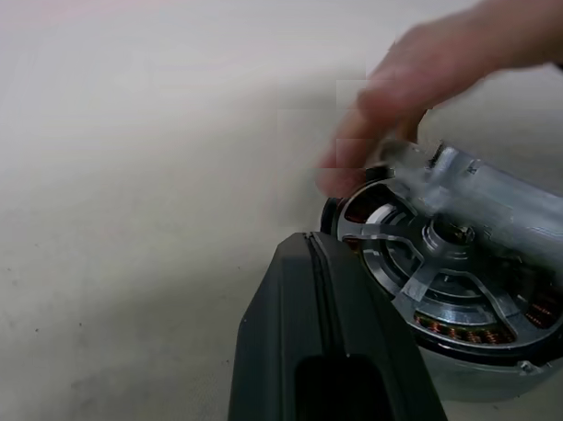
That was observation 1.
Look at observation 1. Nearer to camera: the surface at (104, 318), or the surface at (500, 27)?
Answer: The surface at (500, 27)
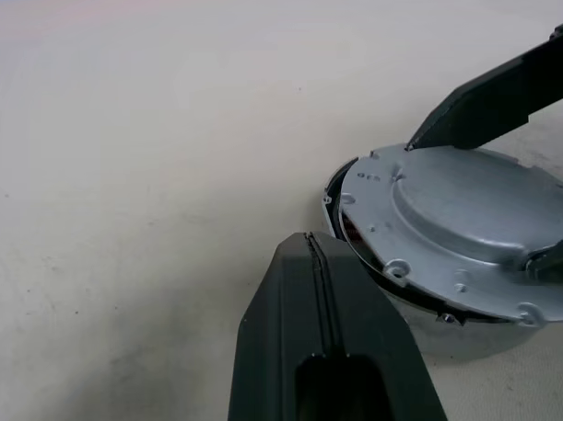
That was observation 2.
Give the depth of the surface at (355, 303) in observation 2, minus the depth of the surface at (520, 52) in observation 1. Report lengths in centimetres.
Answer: -4.8 cm
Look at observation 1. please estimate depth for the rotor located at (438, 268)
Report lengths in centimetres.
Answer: 12.1 cm
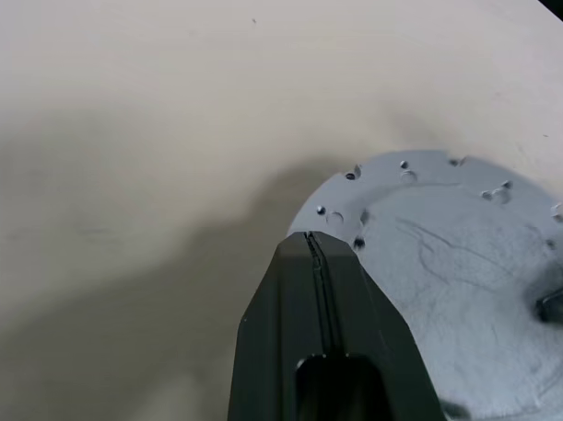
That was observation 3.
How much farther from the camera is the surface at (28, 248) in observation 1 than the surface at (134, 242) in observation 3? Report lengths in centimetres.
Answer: 3.6 cm
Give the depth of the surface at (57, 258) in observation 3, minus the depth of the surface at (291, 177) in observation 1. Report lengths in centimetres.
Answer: -8.6 cm
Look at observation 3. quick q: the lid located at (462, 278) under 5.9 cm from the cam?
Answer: Nope
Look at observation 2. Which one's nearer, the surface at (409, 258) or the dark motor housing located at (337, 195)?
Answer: The surface at (409, 258)
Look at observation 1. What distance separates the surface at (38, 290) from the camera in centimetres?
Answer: 13.7 cm
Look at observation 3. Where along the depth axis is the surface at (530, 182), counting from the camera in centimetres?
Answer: 12.1 cm
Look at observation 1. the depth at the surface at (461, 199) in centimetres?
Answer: 11.5 cm
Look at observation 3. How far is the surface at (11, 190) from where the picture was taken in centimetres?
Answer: 10.5 cm
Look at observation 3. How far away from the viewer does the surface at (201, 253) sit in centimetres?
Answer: 12.0 cm
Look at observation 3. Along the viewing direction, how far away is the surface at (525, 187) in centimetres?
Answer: 11.9 cm
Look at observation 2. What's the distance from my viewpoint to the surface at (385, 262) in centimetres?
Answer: 11.1 cm
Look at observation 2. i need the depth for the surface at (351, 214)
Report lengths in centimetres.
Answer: 12.8 cm
